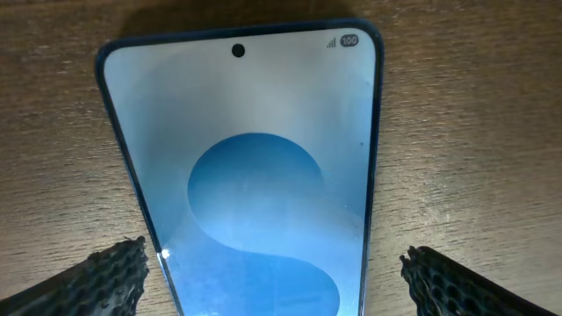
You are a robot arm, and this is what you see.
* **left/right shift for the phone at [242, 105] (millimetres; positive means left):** +10
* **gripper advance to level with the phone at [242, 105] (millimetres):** 10
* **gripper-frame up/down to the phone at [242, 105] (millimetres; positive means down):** -50
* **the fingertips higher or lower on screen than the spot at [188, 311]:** higher
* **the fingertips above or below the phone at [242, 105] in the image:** below
